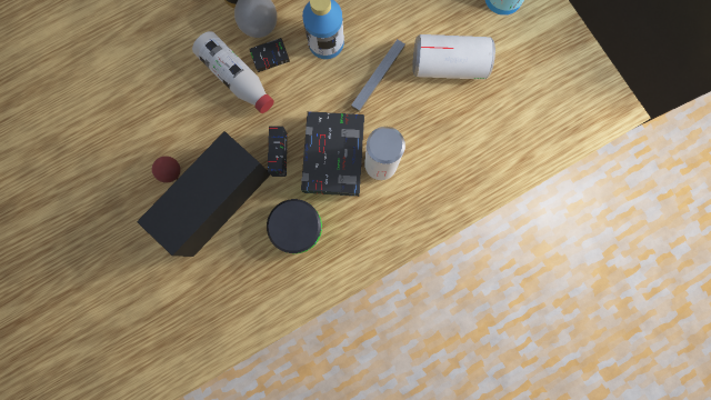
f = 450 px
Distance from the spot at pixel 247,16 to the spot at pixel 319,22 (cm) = 12.8
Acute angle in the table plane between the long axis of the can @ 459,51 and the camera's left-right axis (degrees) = 3
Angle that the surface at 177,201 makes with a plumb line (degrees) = 90
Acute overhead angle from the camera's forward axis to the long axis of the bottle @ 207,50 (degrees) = 43
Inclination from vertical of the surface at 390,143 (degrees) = 90
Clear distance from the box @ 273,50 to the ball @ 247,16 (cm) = 1.0
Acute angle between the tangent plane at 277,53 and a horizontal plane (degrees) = 0
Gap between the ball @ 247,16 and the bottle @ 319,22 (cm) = 5.3
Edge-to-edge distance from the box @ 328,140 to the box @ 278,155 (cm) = 3.0
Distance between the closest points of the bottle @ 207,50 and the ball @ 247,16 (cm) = 3.4
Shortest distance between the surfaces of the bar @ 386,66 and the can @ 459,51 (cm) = 1.6
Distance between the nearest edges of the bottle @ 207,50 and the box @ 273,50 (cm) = 1.0
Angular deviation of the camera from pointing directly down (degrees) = 8
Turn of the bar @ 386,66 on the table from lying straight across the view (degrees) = 56
